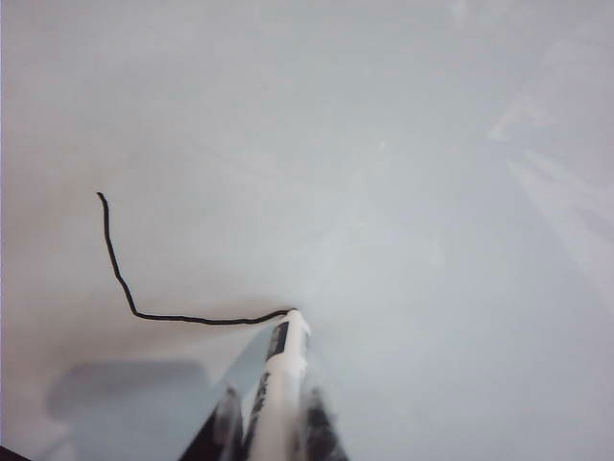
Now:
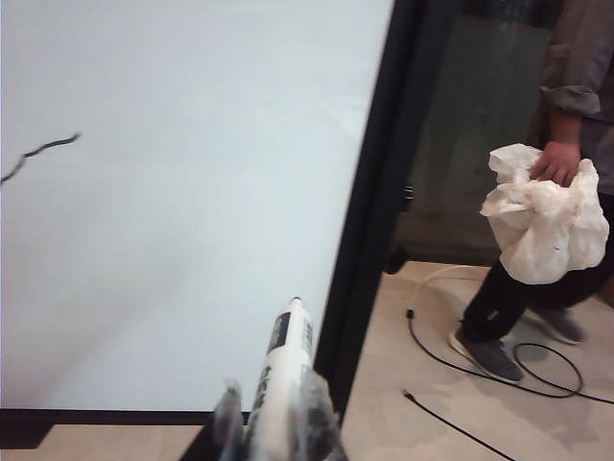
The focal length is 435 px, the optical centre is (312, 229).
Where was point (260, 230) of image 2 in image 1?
out of view
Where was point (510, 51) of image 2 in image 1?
out of view
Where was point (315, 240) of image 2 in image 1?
out of view
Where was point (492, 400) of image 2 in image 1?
out of view
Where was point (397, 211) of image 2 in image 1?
out of view
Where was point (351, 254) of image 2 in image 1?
out of view
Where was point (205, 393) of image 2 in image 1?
out of view
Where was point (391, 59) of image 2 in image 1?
out of view
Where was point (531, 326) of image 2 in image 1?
out of view
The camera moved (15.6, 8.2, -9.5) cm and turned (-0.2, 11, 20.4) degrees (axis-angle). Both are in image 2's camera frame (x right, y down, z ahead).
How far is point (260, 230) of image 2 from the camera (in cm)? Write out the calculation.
Match in image 1: out of view, so can't triangulate
Depth by eye: about 32.4 cm
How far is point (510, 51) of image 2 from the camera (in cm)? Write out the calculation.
Match in image 1: out of view, so can't triangulate
Depth by eye: about 182.3 cm
